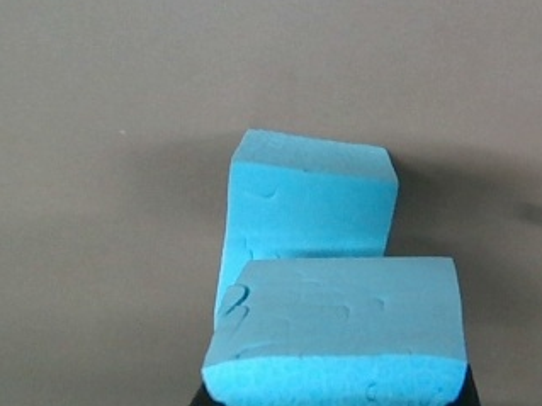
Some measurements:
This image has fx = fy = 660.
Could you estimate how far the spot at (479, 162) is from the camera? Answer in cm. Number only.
28.2
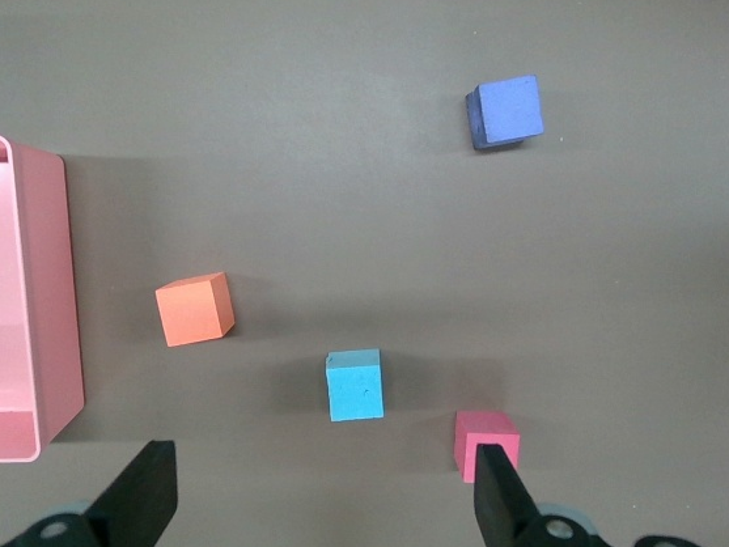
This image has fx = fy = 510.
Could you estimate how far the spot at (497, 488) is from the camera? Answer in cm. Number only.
12.6
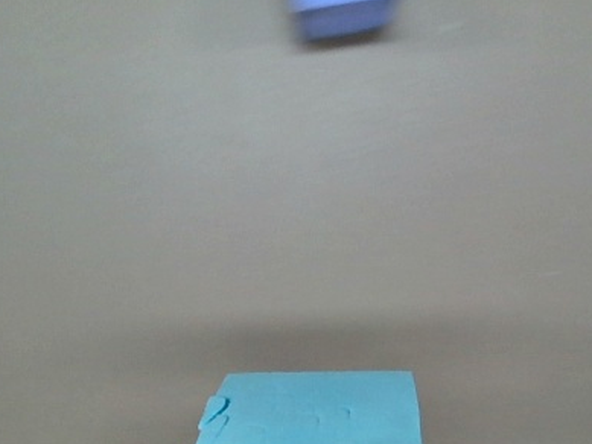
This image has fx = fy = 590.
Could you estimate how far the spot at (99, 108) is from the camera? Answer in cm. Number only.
39.2
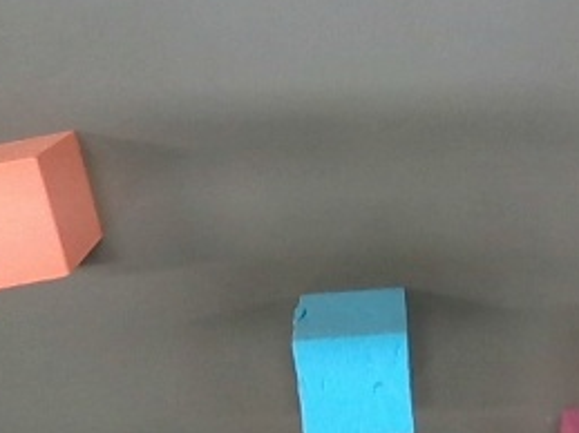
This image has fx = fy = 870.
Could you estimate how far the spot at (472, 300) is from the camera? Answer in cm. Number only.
49.0
